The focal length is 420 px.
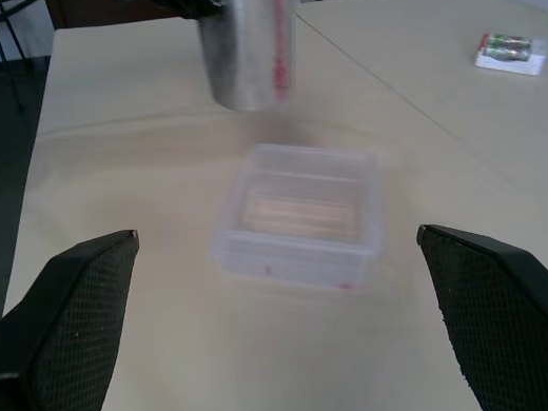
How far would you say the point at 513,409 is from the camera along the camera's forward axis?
6.9cm

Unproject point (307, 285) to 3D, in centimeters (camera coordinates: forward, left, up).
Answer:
(27.5, -2.1, -5.2)

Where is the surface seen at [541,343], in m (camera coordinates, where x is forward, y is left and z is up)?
(0.064, -0.040, -0.021)

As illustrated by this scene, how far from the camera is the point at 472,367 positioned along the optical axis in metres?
0.081

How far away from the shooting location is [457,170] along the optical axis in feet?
1.243

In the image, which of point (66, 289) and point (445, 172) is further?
point (445, 172)

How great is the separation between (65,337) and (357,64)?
557mm

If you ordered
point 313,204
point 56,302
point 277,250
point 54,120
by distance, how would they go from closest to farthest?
point 56,302
point 277,250
point 313,204
point 54,120

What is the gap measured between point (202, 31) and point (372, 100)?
0.295 m

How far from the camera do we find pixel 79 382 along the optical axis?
0.212 ft

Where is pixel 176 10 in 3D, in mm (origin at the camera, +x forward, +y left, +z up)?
(221, 53, 107)

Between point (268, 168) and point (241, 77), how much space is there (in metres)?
0.108

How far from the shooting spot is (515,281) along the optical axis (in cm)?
7.1

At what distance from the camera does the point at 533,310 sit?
66 millimetres

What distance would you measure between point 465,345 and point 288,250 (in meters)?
0.183

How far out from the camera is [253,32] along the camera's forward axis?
21.7 centimetres

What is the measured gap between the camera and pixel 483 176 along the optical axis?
37.2 centimetres

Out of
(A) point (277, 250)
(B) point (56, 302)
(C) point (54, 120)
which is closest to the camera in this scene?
(B) point (56, 302)

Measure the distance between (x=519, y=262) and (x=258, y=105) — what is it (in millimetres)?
206

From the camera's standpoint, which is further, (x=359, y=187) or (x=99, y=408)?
(x=359, y=187)

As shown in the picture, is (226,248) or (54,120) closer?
(226,248)

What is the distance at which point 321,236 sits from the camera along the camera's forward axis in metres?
0.309
